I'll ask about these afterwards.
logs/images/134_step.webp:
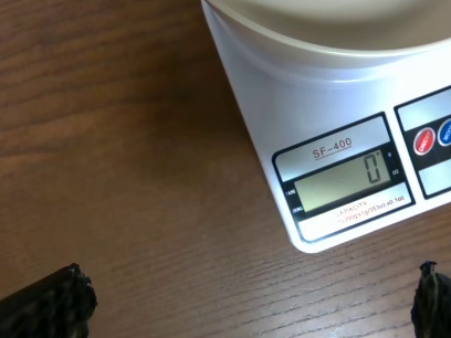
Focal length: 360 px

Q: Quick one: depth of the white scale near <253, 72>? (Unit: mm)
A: 198 mm
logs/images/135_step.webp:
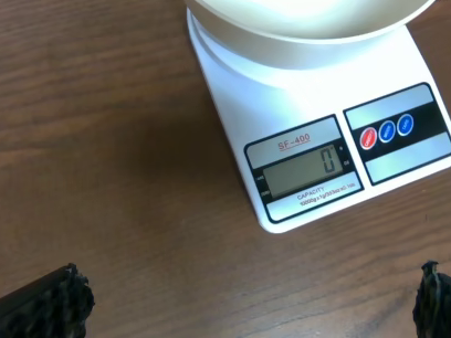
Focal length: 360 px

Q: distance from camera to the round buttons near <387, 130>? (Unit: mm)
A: 238 mm
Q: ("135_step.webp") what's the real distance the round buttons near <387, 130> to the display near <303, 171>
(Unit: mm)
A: 66 mm
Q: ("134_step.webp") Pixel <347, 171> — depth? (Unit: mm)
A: 195 mm
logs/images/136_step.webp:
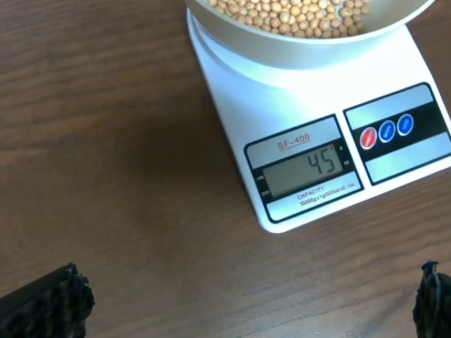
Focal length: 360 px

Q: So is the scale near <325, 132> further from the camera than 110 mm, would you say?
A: yes
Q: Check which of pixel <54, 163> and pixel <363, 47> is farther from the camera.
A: pixel <54, 163>
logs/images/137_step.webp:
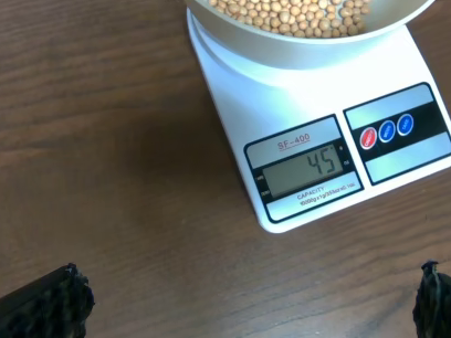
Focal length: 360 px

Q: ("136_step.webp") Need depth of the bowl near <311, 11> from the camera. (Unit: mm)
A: 231 mm
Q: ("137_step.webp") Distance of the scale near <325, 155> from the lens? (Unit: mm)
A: 236 mm
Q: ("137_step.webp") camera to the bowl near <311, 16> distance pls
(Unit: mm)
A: 229 mm
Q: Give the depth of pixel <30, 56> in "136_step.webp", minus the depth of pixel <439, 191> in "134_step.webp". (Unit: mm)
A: 88 mm
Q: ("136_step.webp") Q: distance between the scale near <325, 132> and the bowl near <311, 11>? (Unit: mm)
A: 80 mm
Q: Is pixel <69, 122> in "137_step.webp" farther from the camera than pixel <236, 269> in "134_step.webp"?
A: yes
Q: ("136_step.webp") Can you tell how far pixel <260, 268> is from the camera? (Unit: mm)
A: 239 mm
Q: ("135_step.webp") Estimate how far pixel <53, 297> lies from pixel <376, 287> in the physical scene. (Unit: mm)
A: 209 mm
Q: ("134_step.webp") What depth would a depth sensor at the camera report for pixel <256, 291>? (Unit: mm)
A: 216 mm
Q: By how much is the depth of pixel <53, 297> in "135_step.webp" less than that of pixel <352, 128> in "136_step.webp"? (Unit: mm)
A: 151 mm
